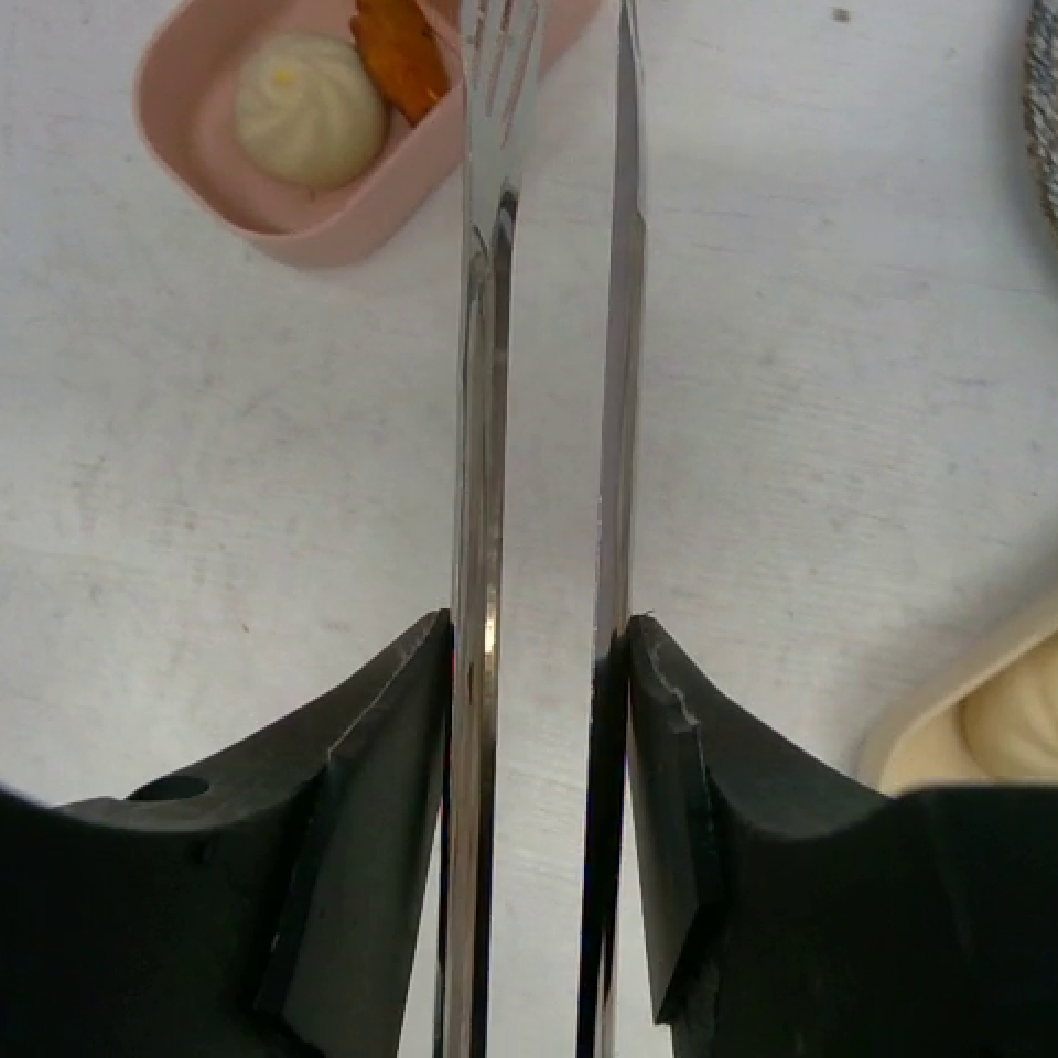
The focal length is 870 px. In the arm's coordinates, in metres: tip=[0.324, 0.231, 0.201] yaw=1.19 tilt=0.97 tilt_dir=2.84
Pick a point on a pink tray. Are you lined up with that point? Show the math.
Pink tray: at (186, 82)
Going straight down, the gripper lands at: (614, 623)
Error right in the image ≈ -0.163 m
Error up in the image ≈ 0.206 m
Image right, in the arm's axes = (cos(yaw), sin(yaw)) = (cos(1.19), sin(1.19)) = (0.372, 0.928)
Image up, in the arm's axes = (-sin(yaw), cos(yaw)) = (-0.928, 0.372)
Move = error right · image right + error up · image up = -0.163 · (0.372, 0.928) + 0.206 · (-0.928, 0.372) = (-0.252, -0.075) m
Target = tip + move = (0.324, 0.231) + (-0.252, -0.075) = (0.072, 0.156) m
Length of the move = √((-0.252)² + (-0.075)²) = 0.263 m
Lined up (within 0.02 m)? 0.263 ≥ 0.02, so no
